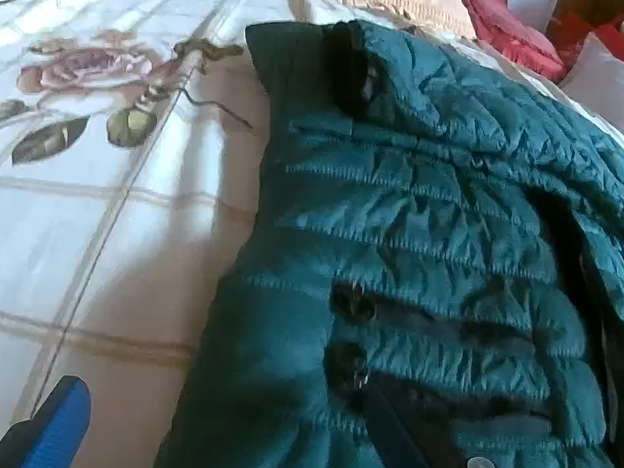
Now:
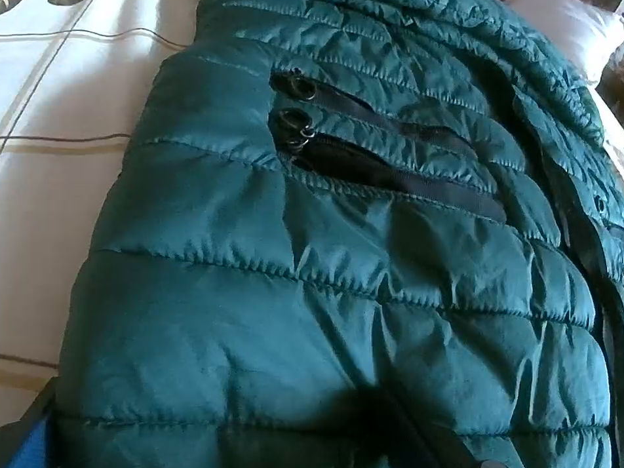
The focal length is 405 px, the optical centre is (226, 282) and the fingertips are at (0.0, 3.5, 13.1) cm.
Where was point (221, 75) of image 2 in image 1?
[278, 305]
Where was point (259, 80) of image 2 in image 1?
[317, 302]
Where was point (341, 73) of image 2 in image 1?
[405, 266]
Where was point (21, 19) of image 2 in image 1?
[80, 163]
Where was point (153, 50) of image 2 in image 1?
[214, 224]
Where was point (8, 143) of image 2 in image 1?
[68, 337]
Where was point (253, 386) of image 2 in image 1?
out of view
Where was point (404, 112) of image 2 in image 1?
[467, 305]
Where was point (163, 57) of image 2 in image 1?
[223, 252]
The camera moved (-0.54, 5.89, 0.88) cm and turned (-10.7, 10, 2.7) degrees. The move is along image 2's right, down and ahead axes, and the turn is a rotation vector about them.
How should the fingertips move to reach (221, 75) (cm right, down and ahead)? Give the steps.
Match in image 1: (278, 305)
Lens distortion: too large to triangulate
Depth ≈ 14.0 cm
Right of the camera ≈ -0.2 cm
Down from the camera ≈ -7.9 cm
Offset = (right, down, depth) − fingertips = (-0.2, -7.9, 14.0) − (0.0, 3.5, 13.1) = (-0.2, -11.4, 0.9) cm
Would closing now pinch that exact spot? no
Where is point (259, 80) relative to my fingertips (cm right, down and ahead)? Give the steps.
Match in image 1: (317, 302)
Lens distortion: too large to triangulate
Depth ≈ 14.7 cm
Right of the camera ≈ 1.3 cm
Down from the camera ≈ -8.1 cm
Offset = (right, down, depth) − fingertips = (1.3, -8.1, 14.7) − (0.0, 3.5, 13.1) = (1.3, -11.6, 1.6) cm
Would closing now pinch that exact spot? no
